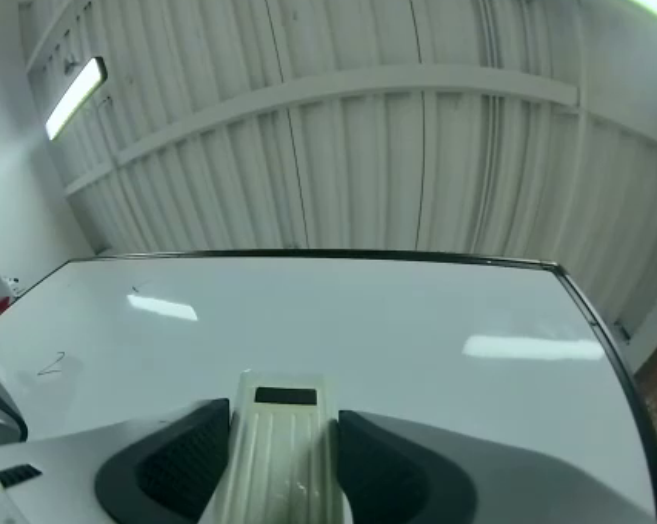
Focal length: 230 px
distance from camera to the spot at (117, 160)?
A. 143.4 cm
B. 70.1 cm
A.
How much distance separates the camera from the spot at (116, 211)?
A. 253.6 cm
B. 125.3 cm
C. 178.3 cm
C.
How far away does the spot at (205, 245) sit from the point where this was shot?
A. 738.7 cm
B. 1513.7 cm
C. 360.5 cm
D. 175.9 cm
D.
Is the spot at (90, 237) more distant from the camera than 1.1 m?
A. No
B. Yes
B.
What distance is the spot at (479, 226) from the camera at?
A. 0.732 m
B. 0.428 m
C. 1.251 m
C.
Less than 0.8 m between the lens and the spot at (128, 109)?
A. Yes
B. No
B.
